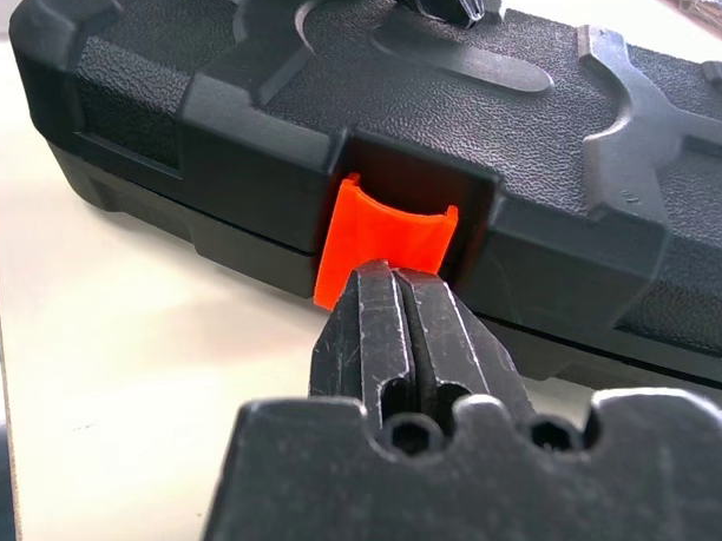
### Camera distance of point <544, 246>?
0.100 meters

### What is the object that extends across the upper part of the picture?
A black plastic case

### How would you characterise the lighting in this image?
Bright, with pale, washed-out areas

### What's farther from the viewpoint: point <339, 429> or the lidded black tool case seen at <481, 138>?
the lidded black tool case seen at <481, 138>

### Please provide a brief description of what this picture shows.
A dark gripper with its fingers together is positioned at the orange latch of a black, textured plastic case resting on a pale surface.

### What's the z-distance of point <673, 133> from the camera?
0.125 meters

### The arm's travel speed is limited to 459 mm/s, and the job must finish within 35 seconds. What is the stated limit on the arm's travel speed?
459 mm/s

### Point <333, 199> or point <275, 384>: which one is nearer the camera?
point <333, 199>

